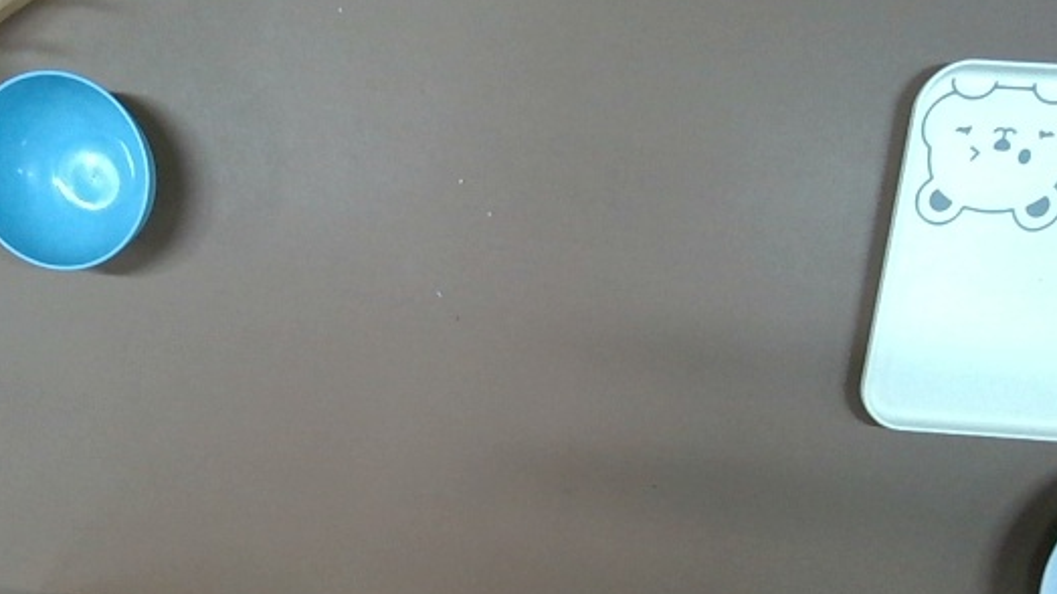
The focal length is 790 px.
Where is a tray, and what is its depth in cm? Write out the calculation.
Pixel: (971, 354)
Endpoints: (969, 61), (969, 433)
Apparent size = 433 - 61 = 372 px
Actual size ≈ 27.3 cm
Distance = focal length · actual size / apparent size = 790 · 27.3 / 372 = 58.0 cm
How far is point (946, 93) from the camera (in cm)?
55.3
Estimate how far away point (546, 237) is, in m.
0.593
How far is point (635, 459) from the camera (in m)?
0.627
